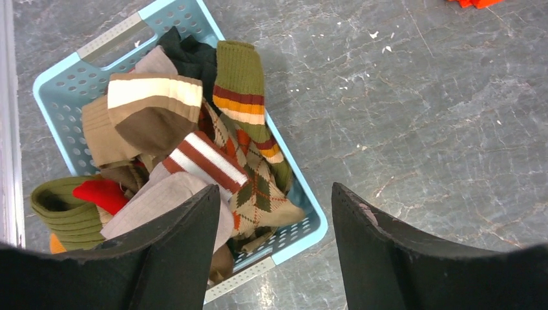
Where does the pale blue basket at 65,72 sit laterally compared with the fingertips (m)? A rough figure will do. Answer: Left 0.23 m
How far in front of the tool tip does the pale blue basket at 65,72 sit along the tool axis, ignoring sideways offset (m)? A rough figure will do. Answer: 0.18 m
